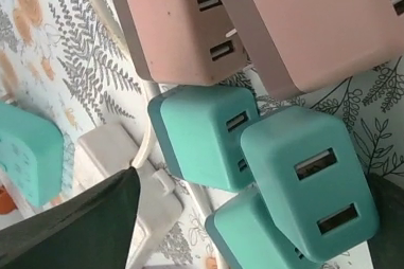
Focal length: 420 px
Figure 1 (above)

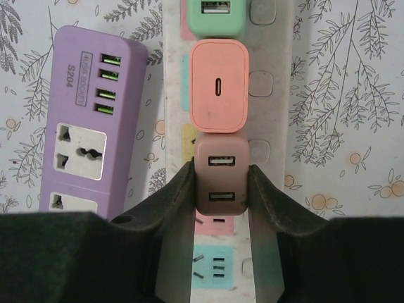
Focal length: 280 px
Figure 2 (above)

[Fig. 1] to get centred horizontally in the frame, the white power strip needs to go right.
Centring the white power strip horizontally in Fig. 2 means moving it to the left.
